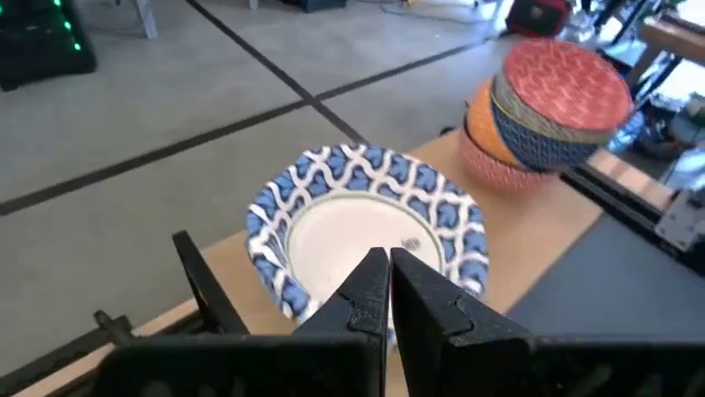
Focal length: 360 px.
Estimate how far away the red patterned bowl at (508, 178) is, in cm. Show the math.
Real size: about 9.0 cm
Edges: (459, 150), (538, 187)
Size in the image = sqrt((538 - 459)^2 + (187 - 150)^2) = 87 px
Distance = focal length * real size / size in the image = 360 * 9.0 / 87 = 37.2 cm
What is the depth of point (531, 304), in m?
0.500
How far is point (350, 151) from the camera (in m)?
0.327
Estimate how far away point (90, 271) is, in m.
1.177
